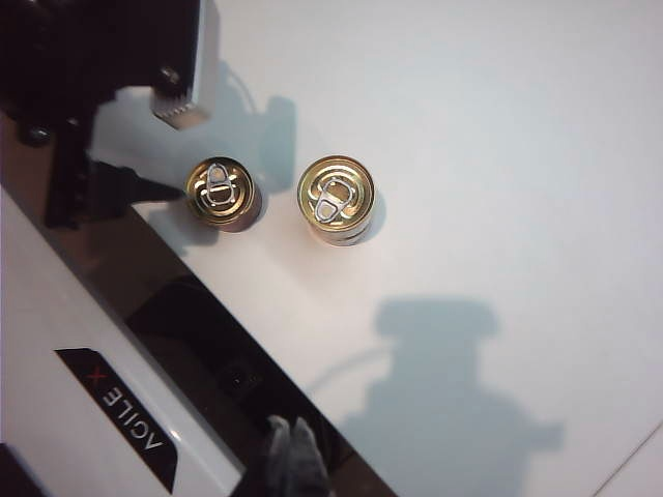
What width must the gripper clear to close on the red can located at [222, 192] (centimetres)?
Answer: 6.3 cm
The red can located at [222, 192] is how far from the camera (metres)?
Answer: 0.365 m
